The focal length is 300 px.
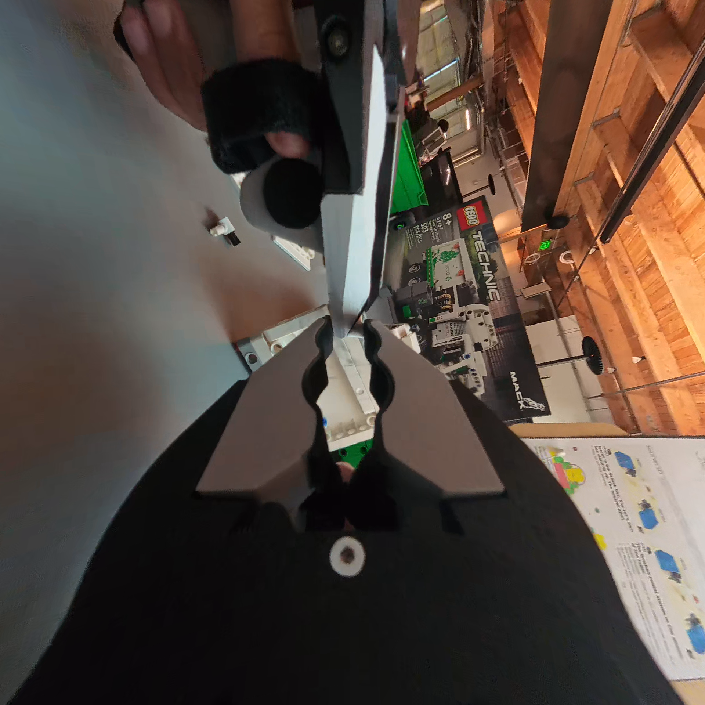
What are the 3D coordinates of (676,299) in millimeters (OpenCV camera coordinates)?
(3979, -652, 3636)

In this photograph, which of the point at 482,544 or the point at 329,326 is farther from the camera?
the point at 329,326

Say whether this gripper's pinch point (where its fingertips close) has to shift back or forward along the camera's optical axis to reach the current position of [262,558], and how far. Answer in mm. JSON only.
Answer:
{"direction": "back", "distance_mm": 103}

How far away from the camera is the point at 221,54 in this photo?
111 mm

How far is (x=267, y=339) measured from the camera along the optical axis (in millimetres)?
168

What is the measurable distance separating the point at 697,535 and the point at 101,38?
0.79 metres

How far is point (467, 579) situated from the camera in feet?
0.15

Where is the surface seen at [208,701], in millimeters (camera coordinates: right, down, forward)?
(-18, 43, 36)

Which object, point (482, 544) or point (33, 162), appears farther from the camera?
point (33, 162)

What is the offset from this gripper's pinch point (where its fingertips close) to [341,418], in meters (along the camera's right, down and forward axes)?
(-0.006, 0.056, 0.030)

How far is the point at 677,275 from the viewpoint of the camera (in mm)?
3669

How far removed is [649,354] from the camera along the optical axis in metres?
4.58

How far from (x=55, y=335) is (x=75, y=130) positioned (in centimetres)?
8.5

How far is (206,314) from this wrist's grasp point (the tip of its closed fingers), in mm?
75

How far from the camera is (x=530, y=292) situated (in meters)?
4.43

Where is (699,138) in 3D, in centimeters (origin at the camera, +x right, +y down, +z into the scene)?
(329.0, -202.5, 280.6)

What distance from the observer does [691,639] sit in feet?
1.22

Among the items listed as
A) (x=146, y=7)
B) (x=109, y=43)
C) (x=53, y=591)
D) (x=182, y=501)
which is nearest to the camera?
(x=182, y=501)

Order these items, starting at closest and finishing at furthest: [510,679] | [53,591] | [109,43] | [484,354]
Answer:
[510,679], [53,591], [109,43], [484,354]

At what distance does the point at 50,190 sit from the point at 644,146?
16.340 ft

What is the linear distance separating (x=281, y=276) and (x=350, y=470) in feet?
0.52

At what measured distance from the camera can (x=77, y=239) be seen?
108 millimetres

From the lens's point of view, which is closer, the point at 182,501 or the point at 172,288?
the point at 182,501

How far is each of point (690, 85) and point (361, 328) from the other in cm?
438.4

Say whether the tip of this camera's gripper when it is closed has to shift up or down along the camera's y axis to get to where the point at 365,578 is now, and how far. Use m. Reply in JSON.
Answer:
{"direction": "down", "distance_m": 0.051}

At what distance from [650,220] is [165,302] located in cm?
577.1

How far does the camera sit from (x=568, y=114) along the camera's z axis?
13.597 ft
